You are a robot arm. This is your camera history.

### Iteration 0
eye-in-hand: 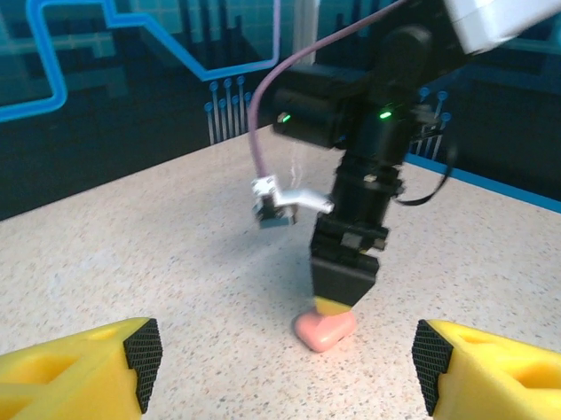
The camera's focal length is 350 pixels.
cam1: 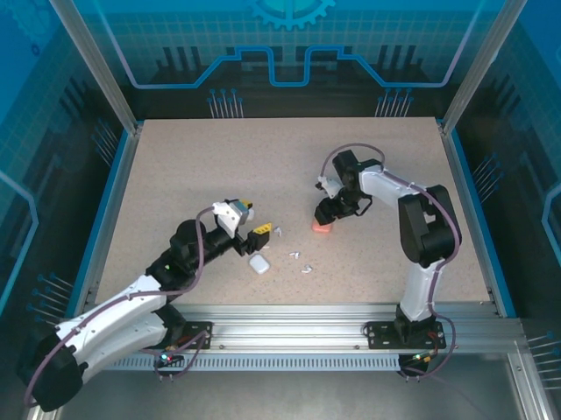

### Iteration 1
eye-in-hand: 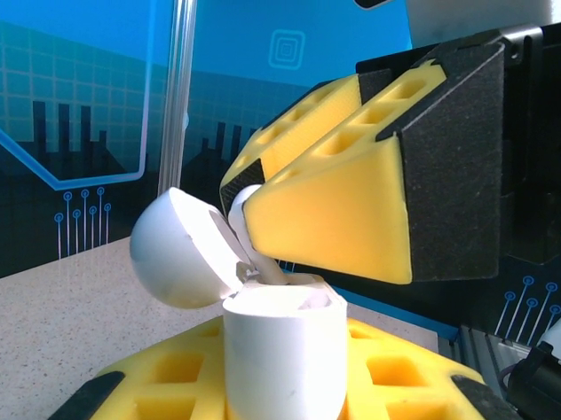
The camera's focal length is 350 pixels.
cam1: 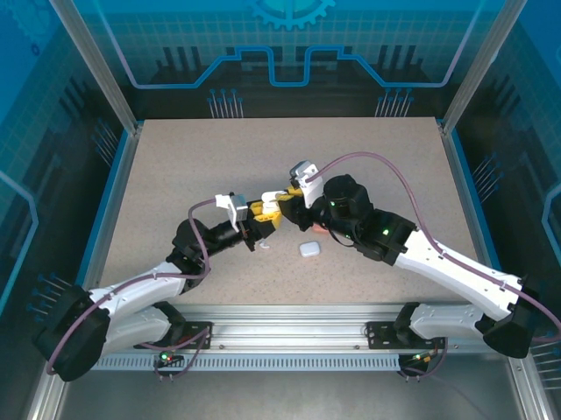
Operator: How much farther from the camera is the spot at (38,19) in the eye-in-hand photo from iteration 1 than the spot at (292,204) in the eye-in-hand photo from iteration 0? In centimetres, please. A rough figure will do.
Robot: 21 cm
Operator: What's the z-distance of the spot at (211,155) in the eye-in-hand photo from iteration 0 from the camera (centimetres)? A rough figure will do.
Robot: 72 cm
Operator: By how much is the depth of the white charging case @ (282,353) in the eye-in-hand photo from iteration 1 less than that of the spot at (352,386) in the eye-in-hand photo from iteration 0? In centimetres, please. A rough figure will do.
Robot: 27 cm
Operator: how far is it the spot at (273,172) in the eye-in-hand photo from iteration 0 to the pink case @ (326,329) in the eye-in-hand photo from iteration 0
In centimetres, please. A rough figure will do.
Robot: 38 cm
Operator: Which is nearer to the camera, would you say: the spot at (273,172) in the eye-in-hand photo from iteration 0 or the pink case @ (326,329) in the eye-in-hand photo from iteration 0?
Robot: the pink case @ (326,329) in the eye-in-hand photo from iteration 0
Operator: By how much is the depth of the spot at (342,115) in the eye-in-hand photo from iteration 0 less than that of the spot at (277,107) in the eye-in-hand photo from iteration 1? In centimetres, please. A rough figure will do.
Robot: 45 cm
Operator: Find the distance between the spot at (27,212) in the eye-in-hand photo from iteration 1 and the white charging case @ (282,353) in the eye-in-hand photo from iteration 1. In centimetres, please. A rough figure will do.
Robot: 70 cm
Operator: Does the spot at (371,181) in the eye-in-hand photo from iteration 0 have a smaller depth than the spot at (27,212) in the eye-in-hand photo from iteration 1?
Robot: yes
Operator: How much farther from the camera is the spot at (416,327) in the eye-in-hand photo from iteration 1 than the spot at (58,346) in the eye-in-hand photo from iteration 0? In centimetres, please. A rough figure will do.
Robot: 58 cm
